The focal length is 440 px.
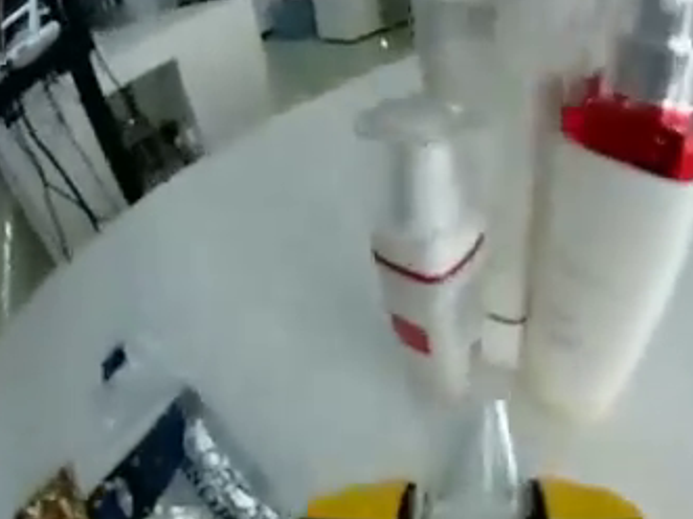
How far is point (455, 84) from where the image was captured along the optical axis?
0.351ft

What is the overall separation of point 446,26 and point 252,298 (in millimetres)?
185

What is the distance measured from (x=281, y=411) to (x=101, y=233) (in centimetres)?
27.8

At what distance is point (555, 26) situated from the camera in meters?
0.08

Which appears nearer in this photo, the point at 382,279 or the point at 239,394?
the point at 382,279

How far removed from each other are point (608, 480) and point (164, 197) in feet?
1.26

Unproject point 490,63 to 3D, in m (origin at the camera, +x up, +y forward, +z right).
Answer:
(0.050, 0.099, 0.034)

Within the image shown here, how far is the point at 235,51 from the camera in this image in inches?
66.00

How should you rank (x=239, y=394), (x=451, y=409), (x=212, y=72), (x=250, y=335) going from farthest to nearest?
(x=212, y=72) → (x=250, y=335) → (x=239, y=394) → (x=451, y=409)

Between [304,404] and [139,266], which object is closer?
[304,404]

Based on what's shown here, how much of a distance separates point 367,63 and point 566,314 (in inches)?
118.60

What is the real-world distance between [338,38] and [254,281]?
3.66 m

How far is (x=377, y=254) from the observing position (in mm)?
127

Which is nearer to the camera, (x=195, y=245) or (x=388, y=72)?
(x=195, y=245)

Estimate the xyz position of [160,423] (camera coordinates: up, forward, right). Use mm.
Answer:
(-78, 197, -99)

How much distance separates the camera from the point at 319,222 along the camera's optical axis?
11.23 inches

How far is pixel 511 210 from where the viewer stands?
0.12 m

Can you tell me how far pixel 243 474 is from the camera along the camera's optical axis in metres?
0.17

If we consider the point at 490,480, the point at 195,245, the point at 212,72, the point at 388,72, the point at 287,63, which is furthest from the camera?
the point at 287,63

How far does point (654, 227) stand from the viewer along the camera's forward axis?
8.0 centimetres

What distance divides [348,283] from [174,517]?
150 millimetres

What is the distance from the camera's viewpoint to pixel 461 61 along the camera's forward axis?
10.4 centimetres

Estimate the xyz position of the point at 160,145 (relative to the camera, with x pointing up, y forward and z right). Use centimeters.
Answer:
(54.0, 193.5, -92.5)
